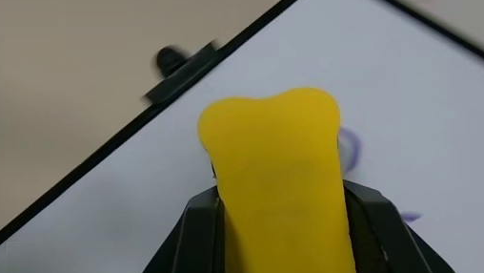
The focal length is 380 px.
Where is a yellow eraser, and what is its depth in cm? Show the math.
Location: (287, 221)
Edges: (229, 245), (348, 229)
Apparent span = √((348 - 229)² + (245 - 229)²) = 120 px
Physical span ≈ 2.7 cm
Depth = focal length × physical span / apparent span = 380 × 2.7 / 120 = 8.6 cm
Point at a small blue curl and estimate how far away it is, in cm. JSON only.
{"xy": [352, 147], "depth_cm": 11.4}
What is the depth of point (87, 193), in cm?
12.4
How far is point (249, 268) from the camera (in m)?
0.083
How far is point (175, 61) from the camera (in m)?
0.137
